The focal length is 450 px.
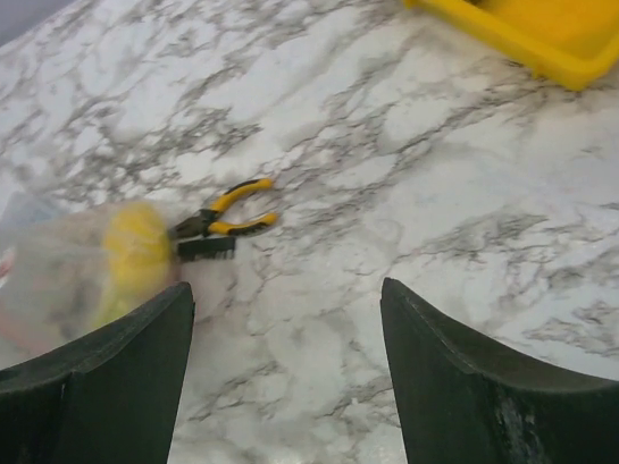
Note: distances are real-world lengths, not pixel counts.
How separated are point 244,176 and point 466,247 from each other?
254 millimetres

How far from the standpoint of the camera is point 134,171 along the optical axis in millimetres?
585

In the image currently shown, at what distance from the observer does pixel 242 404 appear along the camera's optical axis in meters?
0.462

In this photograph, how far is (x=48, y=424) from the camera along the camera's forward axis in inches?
2.53

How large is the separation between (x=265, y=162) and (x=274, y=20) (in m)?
0.179

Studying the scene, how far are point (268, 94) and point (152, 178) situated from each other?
18.6 centimetres

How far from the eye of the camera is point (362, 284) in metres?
0.433

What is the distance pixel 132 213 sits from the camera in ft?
1.441

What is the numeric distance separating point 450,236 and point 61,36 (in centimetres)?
68.3

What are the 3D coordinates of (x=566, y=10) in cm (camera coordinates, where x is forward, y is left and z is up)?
(40.0, -23.1, 19.9)

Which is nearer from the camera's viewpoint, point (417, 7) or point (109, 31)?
point (417, 7)

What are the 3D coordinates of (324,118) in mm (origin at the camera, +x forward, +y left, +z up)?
(483, -16, 123)

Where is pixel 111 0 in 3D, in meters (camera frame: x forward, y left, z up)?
(0.670, 0.301, 0.353)

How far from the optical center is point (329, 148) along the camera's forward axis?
47.4 centimetres

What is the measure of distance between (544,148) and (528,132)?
0.79 inches

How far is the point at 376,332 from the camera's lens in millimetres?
420

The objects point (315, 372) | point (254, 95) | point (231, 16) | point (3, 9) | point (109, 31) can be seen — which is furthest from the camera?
point (3, 9)

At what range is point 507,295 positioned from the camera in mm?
380

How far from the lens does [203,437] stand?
1.554 ft

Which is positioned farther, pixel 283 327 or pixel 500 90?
pixel 283 327

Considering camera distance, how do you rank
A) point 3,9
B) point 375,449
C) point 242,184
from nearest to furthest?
1. point 375,449
2. point 242,184
3. point 3,9

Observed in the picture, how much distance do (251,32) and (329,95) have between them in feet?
0.487

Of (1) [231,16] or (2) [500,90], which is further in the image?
(1) [231,16]
